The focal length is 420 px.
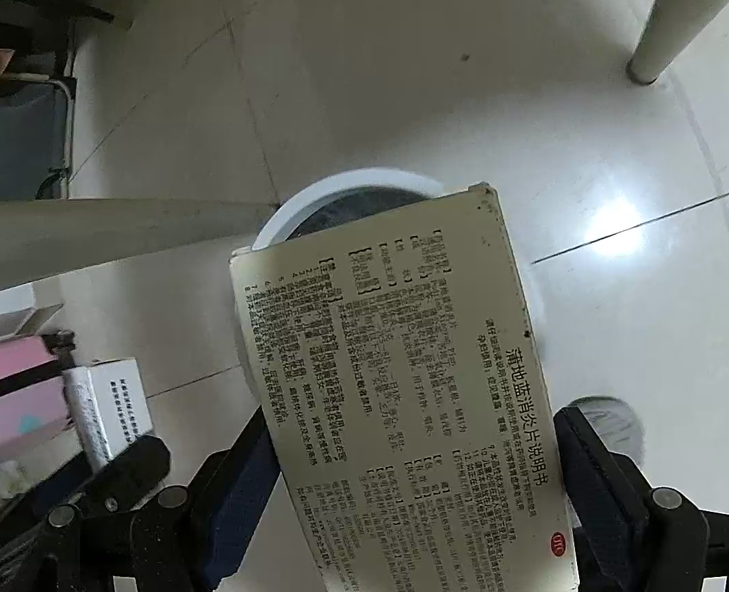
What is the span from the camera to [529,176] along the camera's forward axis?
435 mm

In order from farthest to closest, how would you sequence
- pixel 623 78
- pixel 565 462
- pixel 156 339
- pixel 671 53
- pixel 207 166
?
pixel 156 339, pixel 207 166, pixel 623 78, pixel 671 53, pixel 565 462

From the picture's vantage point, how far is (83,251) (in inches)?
12.72

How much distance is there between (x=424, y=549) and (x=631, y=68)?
508 mm

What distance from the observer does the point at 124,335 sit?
765mm

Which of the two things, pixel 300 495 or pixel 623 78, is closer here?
pixel 300 495

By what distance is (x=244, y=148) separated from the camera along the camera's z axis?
1.947 ft

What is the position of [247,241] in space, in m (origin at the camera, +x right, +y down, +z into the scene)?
(-0.175, -0.081, 0.604)

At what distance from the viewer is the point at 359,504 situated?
97mm

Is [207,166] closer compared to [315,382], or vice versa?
[315,382]

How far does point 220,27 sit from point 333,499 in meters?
0.76

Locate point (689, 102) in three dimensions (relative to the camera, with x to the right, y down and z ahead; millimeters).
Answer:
(367, -230, 337)

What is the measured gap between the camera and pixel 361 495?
9.7 centimetres

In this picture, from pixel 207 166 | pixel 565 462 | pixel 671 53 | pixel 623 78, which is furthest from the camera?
pixel 207 166

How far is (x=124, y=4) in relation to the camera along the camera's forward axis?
711 millimetres

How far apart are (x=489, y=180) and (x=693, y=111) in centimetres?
27.0

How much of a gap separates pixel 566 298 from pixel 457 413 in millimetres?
401

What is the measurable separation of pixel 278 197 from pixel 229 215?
3.52 inches

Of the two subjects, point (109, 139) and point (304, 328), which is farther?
point (109, 139)

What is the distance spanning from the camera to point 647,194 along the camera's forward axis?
38.0 cm

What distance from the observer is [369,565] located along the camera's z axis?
0.10 meters

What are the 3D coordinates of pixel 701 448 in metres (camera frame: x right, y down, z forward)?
(0.425, 0.200, 0.382)

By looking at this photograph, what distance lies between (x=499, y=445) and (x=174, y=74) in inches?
32.09
